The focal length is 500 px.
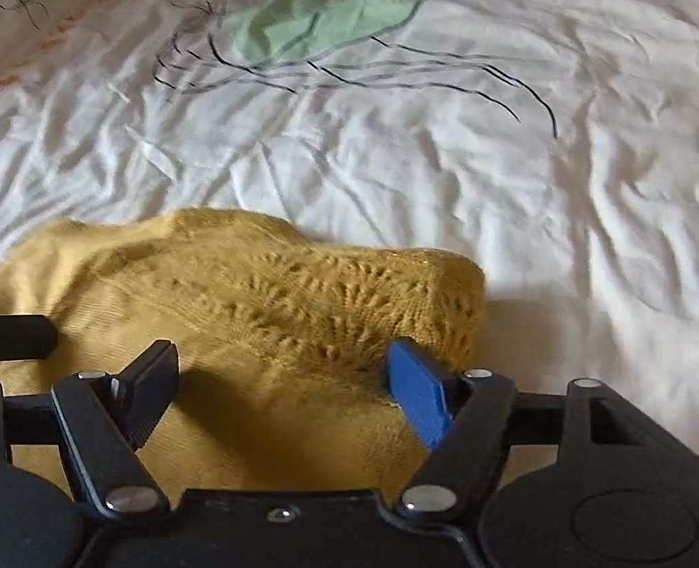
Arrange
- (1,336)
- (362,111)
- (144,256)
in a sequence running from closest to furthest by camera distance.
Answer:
1. (1,336)
2. (144,256)
3. (362,111)

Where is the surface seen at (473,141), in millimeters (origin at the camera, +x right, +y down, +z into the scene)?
(64, -70, 243)

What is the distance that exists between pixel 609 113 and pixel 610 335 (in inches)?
5.57

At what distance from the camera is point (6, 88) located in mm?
456

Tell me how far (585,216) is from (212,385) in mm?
162

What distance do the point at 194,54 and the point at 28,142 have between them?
0.168 meters

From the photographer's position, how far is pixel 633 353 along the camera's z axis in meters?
0.155

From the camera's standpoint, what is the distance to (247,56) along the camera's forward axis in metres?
0.375

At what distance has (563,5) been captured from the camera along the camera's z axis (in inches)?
12.55

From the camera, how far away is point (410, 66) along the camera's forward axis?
0.304m

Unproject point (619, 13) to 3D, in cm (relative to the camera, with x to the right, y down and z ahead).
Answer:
(21.1, -19.3, 29.9)

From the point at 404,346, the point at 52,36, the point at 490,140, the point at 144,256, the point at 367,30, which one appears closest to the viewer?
the point at 404,346

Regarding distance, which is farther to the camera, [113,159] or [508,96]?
[113,159]

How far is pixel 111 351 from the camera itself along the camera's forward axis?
0.161 meters

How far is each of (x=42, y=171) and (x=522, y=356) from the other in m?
0.339

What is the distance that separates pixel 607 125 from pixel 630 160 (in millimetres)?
29

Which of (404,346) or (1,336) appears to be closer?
(404,346)

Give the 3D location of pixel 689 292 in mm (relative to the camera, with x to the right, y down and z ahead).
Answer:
(133, 6, 163)

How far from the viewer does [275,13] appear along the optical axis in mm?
425

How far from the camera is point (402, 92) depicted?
287 millimetres

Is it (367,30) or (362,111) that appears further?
(367,30)

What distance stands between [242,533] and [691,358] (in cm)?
16.3

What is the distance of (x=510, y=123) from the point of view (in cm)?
24.6
